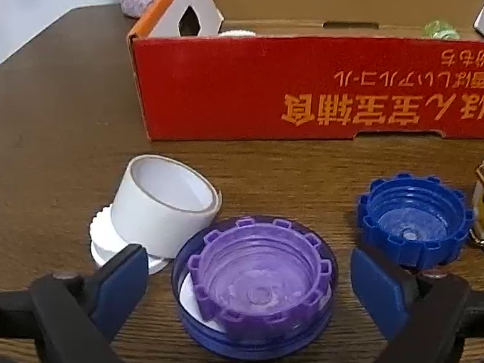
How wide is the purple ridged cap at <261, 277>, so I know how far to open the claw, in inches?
1.8 in

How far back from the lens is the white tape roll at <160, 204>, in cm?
18.3 cm

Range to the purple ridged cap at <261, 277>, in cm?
15.7 cm

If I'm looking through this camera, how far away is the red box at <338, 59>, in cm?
25.6 cm

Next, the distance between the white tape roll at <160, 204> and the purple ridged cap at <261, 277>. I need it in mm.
52 mm

